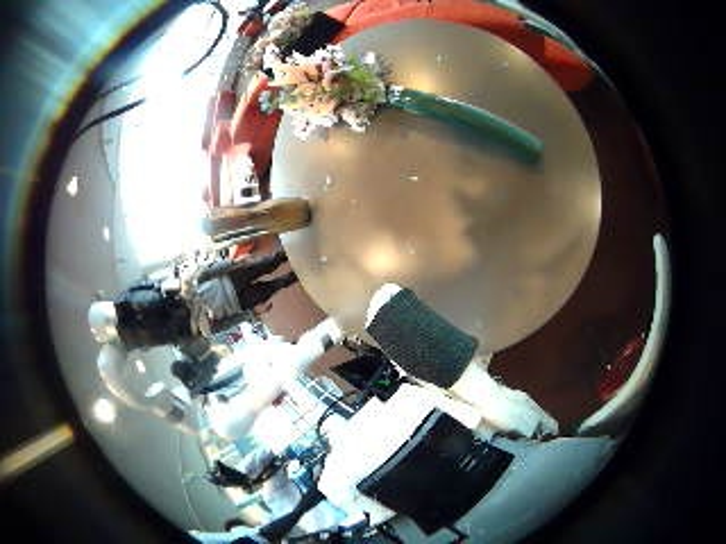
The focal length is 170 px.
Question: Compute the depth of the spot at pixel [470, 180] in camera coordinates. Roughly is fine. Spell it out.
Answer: Nine inches

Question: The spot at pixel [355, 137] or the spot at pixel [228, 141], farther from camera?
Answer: The spot at pixel [228, 141]

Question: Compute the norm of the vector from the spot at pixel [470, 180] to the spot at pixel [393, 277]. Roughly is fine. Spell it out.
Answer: Ten inches

